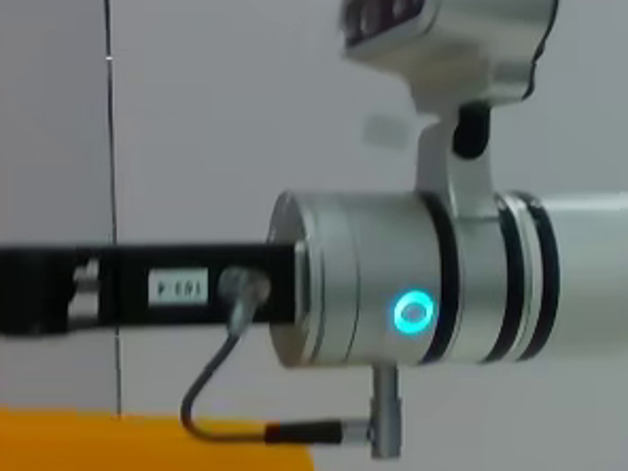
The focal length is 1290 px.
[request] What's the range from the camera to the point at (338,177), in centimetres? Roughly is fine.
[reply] 85
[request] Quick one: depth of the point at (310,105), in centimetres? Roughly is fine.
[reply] 85
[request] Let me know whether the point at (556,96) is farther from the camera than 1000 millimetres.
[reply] no
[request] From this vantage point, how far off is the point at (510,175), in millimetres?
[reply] 811
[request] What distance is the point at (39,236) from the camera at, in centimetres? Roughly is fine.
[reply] 81
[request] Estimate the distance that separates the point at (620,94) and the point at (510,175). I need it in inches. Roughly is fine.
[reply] 3
